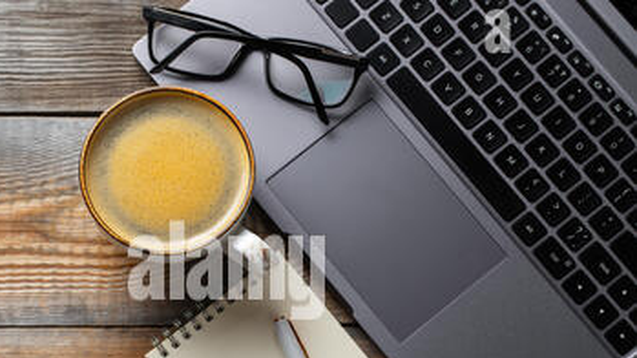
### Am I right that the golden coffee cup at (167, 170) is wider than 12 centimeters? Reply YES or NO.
NO

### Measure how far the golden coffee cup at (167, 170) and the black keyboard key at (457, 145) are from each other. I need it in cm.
about 16.9 centimeters

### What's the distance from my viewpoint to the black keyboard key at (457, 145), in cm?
about 69.1 centimeters

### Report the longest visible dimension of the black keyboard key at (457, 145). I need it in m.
about 0.108 meters

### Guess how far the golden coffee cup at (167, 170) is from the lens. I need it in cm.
about 67.6 centimeters

